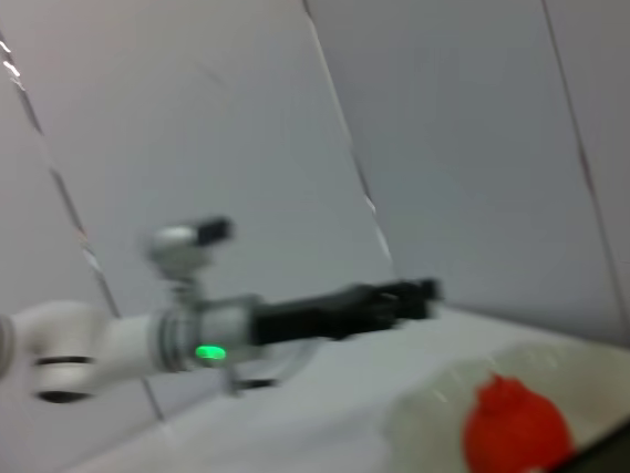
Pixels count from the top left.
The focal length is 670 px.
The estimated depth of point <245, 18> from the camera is 93.6 centimetres.
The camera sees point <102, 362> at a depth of 61.4 centimetres.
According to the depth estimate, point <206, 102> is 91.7 centimetres from the camera.
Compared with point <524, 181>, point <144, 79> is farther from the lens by 15.4 centimetres.
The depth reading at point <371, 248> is 103.1 centimetres.
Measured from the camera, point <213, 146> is 92.3 centimetres away.
